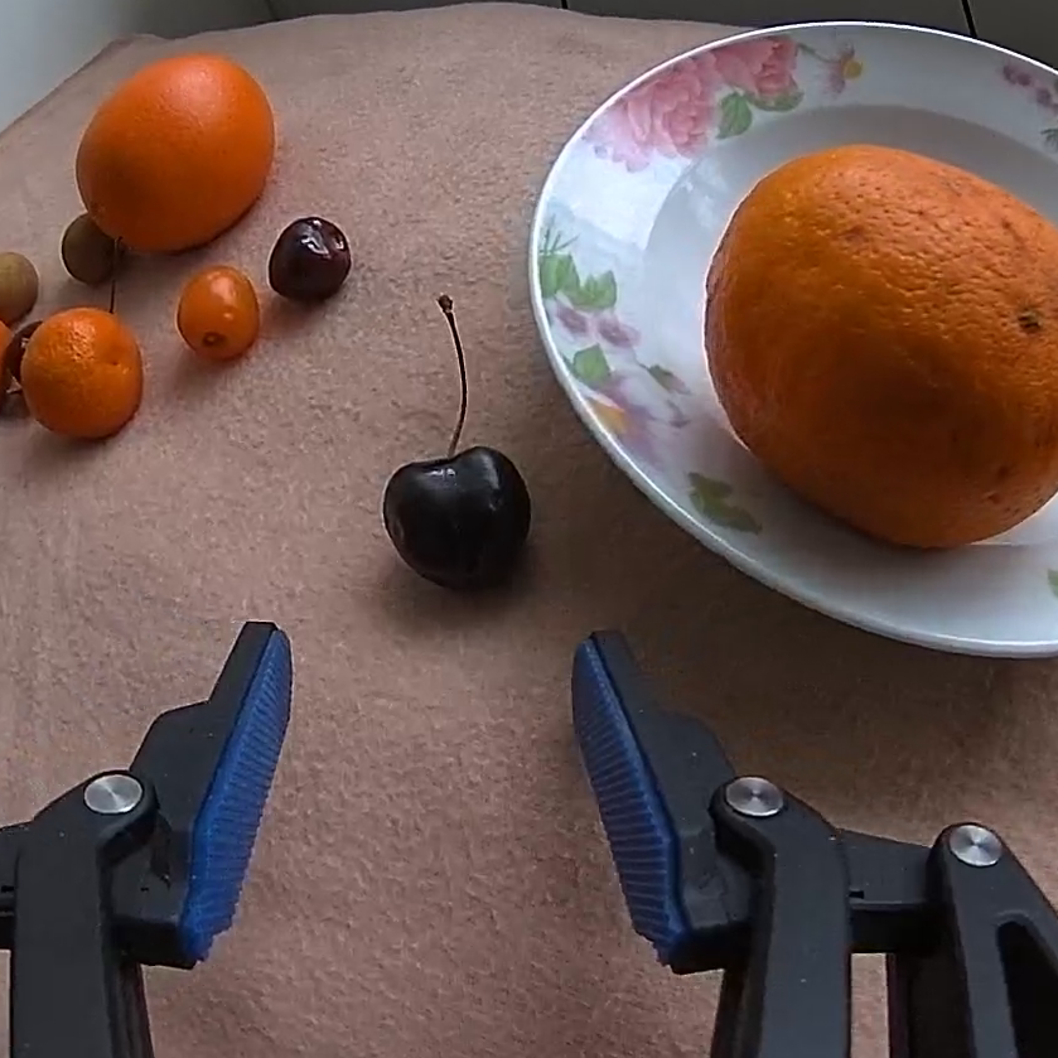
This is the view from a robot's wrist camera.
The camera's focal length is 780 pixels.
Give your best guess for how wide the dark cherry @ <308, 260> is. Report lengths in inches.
About 0.9 in

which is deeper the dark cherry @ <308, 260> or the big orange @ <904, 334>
The dark cherry

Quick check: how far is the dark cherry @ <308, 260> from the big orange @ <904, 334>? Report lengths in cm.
About 15.8 cm

